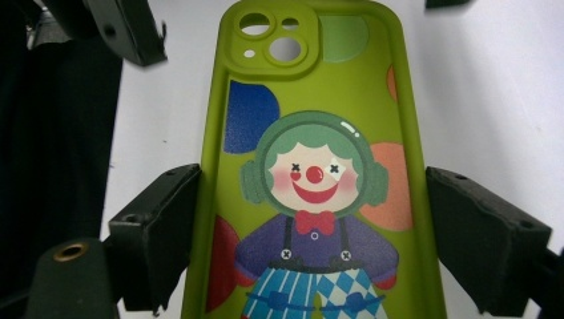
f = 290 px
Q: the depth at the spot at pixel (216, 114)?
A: 9.1 cm
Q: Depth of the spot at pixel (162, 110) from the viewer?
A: 19.0 cm
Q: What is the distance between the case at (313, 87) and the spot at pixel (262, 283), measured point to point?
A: 6.2 cm
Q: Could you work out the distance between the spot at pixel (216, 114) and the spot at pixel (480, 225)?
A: 7.7 cm
